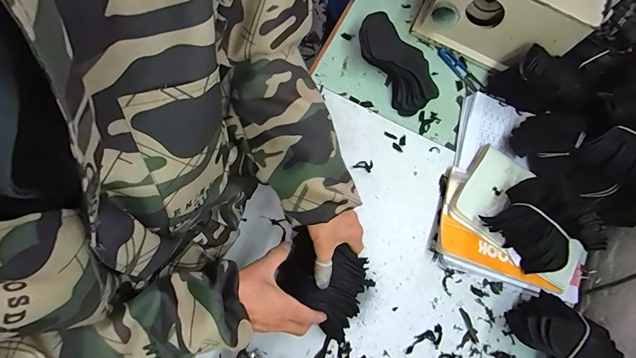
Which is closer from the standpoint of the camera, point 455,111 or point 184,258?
point 184,258

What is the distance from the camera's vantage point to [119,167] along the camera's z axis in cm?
21.7

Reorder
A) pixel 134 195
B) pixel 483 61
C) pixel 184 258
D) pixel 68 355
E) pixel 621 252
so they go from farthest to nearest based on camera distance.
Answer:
pixel 483 61 > pixel 621 252 > pixel 184 258 > pixel 68 355 > pixel 134 195

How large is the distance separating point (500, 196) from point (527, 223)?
0.055m

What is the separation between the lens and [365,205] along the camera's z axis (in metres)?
0.517

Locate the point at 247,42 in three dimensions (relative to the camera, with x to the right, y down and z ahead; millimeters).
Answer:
(-63, -121, 290)

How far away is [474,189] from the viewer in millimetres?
505

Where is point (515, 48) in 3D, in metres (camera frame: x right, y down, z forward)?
(0.329, -0.218, 0.544)

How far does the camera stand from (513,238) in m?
0.485

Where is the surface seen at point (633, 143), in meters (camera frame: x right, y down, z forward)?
(0.452, -0.051, 0.467)

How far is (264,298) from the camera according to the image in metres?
0.356

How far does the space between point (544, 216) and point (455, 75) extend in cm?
28.9

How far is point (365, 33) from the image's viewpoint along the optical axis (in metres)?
0.542

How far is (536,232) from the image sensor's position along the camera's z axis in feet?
1.536

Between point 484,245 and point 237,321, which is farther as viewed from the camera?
point 484,245

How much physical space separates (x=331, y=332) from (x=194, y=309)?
0.216 metres

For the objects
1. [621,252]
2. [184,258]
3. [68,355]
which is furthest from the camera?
[621,252]

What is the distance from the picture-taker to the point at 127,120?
0.206 m

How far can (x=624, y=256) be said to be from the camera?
1.604 feet

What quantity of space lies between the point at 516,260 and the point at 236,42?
0.492 m

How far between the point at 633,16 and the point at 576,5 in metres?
0.296

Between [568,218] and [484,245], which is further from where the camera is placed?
[484,245]

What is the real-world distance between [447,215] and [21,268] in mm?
491
